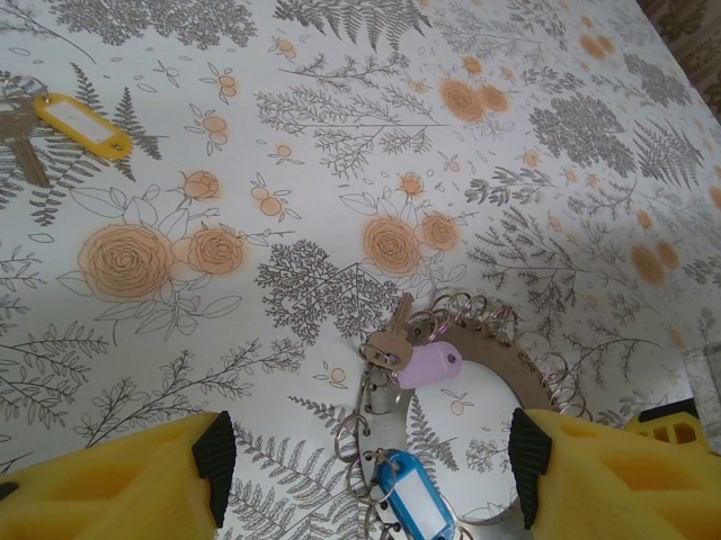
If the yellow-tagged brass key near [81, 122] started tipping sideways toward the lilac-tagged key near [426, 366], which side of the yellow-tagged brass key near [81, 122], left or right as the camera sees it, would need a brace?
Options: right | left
right
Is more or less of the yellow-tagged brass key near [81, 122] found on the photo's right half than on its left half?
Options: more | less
less
